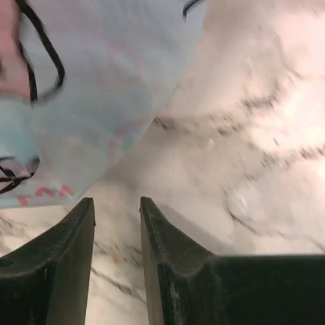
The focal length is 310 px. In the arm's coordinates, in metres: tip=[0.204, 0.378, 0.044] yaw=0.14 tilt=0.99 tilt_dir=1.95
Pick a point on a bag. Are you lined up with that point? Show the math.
Bag: at (73, 70)
Spot straight below the gripper: (134, 203)
Gap right in the image ≈ 0.006 m (as if seen from straight overhead; perspective puts the point's pixel left of the landing spot)
Gap up in the image ≈ 0.048 m
Image right, in the arm's axes = (cos(yaw), sin(yaw)) = (cos(0.14), sin(0.14)) = (0.990, 0.140)
Image up, in the arm's axes = (-sin(yaw), cos(yaw)) = (-0.140, 0.990)
Move = gap right · image right + gap up · image up = 0.006 · (0.990, 0.140) + 0.048 · (-0.140, 0.990) = (-0.001, 0.048) m
Goal = tip + move = (0.204, 0.378) + (-0.001, 0.048) = (0.203, 0.426) m
Distance to move = √((-0.001)² + 0.048²) = 0.048 m
Lined up (within 0.02 m)? 0.048 ≥ 0.02, so no
